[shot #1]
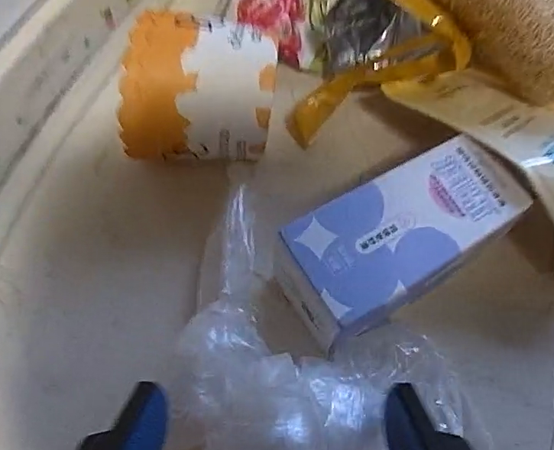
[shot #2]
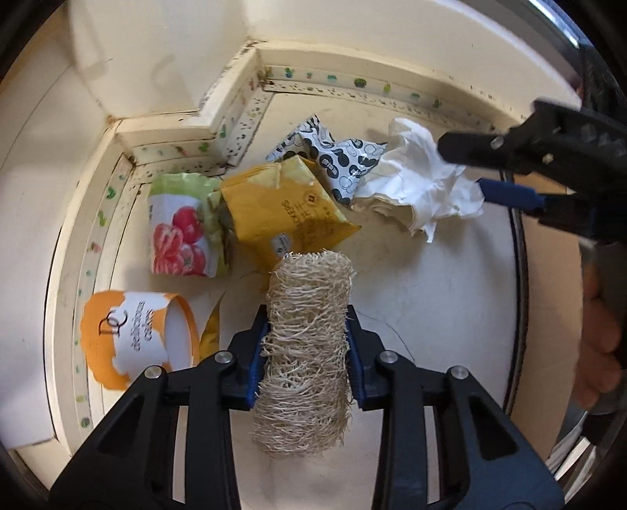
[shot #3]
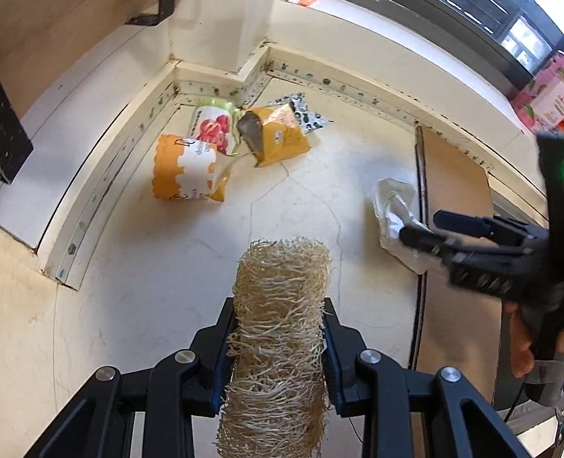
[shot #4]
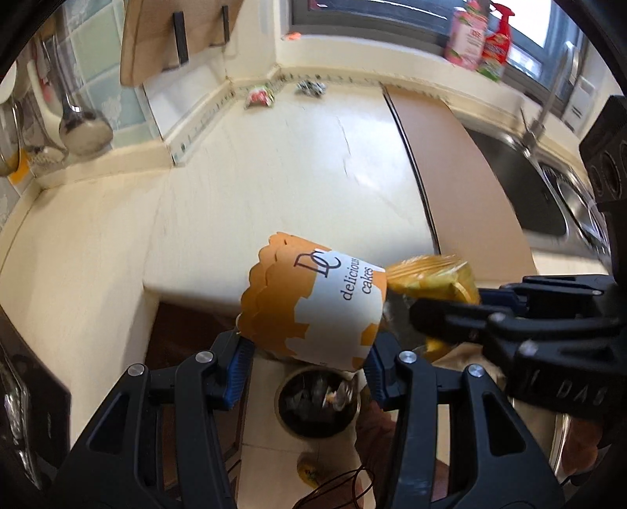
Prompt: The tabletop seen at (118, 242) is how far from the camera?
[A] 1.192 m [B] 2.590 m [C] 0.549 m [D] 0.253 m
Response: D

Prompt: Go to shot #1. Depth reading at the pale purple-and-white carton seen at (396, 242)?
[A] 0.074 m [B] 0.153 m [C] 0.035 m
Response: B

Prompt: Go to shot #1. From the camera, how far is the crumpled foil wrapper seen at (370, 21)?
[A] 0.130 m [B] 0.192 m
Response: B

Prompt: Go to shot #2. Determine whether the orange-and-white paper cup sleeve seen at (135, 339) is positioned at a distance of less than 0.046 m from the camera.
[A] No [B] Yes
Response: A

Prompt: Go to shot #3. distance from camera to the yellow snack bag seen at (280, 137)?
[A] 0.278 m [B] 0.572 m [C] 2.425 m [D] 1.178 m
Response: A

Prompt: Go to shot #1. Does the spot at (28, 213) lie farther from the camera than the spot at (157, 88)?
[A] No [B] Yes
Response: B

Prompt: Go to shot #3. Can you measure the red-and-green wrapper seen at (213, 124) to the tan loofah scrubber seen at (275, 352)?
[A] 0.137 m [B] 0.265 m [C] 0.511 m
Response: B

